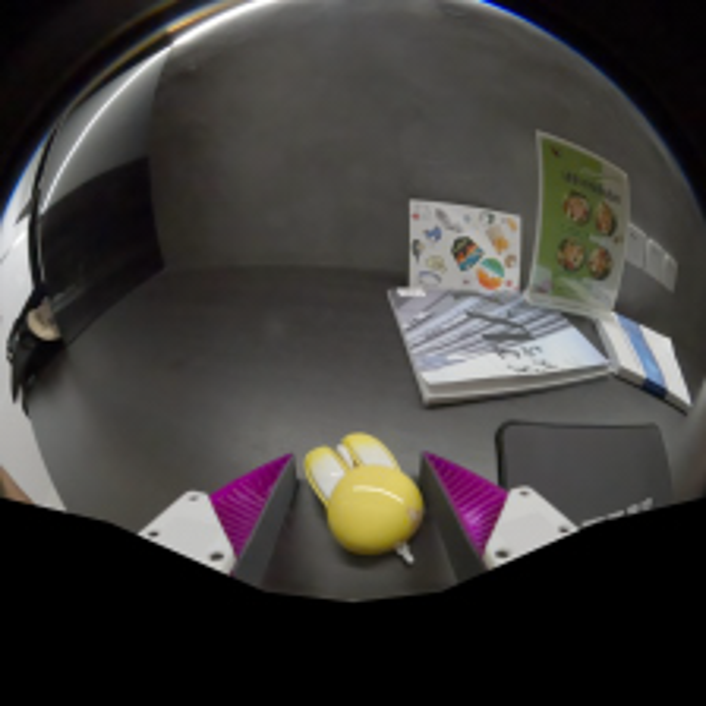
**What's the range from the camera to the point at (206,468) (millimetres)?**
193 millimetres

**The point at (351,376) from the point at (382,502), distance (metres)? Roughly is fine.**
0.17 metres

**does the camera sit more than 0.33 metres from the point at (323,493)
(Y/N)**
N

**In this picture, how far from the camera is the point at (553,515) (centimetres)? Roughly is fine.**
7 centimetres

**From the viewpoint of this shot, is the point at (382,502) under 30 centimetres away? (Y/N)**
Y

